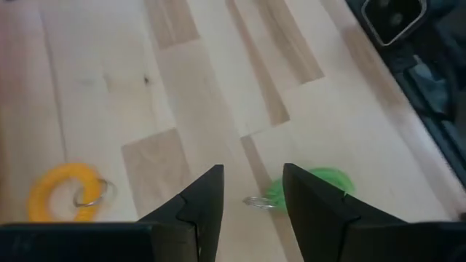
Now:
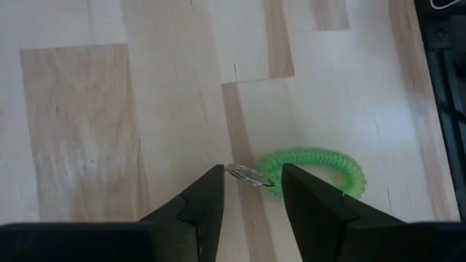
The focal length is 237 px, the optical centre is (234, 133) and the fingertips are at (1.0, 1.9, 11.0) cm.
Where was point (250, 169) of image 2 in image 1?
[262, 198]
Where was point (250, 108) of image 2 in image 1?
[264, 150]
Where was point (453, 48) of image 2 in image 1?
[414, 66]
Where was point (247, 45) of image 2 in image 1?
[252, 108]
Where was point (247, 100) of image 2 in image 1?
[261, 145]
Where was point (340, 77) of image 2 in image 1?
[326, 112]
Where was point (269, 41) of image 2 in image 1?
[267, 101]
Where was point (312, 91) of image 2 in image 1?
[306, 127]
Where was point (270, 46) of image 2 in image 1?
[268, 104]
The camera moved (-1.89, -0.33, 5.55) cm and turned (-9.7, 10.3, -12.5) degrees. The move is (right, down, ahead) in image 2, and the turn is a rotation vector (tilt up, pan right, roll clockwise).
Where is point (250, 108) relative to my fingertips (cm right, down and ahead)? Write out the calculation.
In image 1: (264, 150)
Lens distortion: small
Without the rotation = (264, 150) rotated by (9.7, -10.3, 12.5) degrees = (221, 111)
Parallax in x = 221 - 250 = -29 px
Pixels from centre = 221 - 234 = -13 px
Depth = (focal length · move right - pixels from centre · move ahead) / parallax = (237 · (-1.89) - (-13) · 5.55) / (-29) = (-447.93 - (-72.15)) / (-29) = -375.78 / (-29) = 13.0 cm
Right of the camera = (x - centre x) · depth / focal length = (250 - 234) · 13.0 / 237 = 0.9 cm
Down from the camera = (y - centre y) · depth / focal length = (108 - 133) · 13.0 / 237 = -1.4 cm
Offset = (right, down, depth) - fingertips = (0.9, -1.4, 13.0) - (1.0, 1.9, 11.0) = (-0.1, -3.3, 2.0) cm
If I closed now, would that point be between the fingertips? no
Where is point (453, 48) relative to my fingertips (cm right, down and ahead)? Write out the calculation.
In image 1: (414, 66)
Lens distortion: small
Without the rotation = (414, 66) rotated by (9.7, -10.3, 12.5) degrees = (374, 66)
Parallax in x = 374 - 453 = -79 px
Pixels from centre = 374 - 234 = 140 px
Depth = (focal length · move right - pixels from centre · move ahead) / parallax = (237 · (-1.89) - 140 · 5.55) / (-79) = (-447.93 - 777) / (-79) = -1224.93 / (-79) = 15.5 cm
Right of the camera ≈ 14.6 cm
Down from the camera ≈ -5.6 cm
Offset = (right, down, depth) - fingertips = (14.6, -5.6, 15.5) - (1.0, 1.9, 11.0) = (13.6, -7.5, 4.5) cm
If I closed now, would that point be between the fingertips? no
